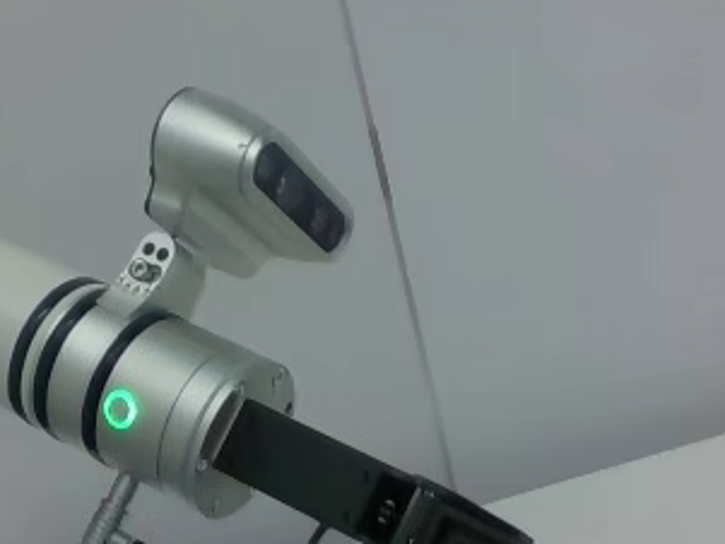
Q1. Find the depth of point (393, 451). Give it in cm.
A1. 98.8 centimeters or so.

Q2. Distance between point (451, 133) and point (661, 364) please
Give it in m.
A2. Looks like 0.219 meters.

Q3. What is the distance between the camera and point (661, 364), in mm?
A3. 1024 millimeters.

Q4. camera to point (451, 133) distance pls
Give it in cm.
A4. Maybe 97.3 centimeters.

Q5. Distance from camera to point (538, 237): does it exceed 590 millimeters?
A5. yes

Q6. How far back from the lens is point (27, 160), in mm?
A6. Maybe 908 millimeters.

